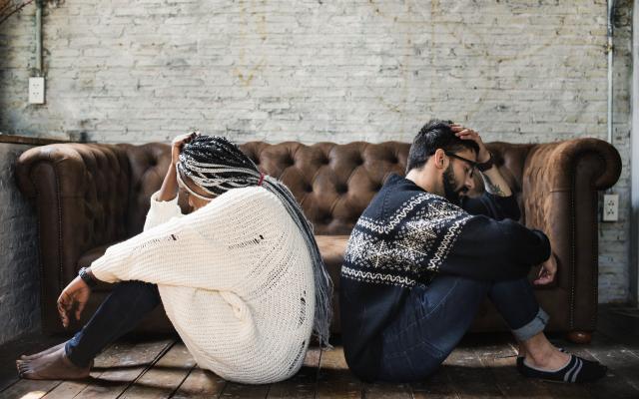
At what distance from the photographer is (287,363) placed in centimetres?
172

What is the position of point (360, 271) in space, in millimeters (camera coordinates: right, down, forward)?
(121, 211, 1698)

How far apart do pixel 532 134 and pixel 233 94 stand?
168cm

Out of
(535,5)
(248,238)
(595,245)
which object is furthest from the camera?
(535,5)

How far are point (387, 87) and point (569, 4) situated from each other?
3.60ft

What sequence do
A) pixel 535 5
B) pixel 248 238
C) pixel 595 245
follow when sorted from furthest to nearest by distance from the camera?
pixel 535 5
pixel 595 245
pixel 248 238

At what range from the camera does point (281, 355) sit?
169 cm

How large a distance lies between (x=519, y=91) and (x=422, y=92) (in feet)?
1.75

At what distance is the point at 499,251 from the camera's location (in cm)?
160

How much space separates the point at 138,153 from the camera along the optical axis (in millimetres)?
2953

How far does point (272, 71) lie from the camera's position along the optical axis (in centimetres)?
325

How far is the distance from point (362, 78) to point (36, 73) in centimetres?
182

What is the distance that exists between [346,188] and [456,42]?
42.4 inches

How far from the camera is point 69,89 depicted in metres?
3.27

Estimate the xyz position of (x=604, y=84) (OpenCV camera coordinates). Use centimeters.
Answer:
(157, -63, 321)

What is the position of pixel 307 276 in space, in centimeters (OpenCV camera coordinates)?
(-4, 22, 168)

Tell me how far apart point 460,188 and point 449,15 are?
175 cm

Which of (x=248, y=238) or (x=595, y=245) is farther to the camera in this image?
(x=595, y=245)

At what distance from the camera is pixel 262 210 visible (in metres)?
1.57

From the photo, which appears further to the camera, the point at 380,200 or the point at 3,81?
the point at 3,81

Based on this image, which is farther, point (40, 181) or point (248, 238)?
point (40, 181)

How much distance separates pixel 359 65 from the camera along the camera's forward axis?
10.6 feet

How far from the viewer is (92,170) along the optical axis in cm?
254
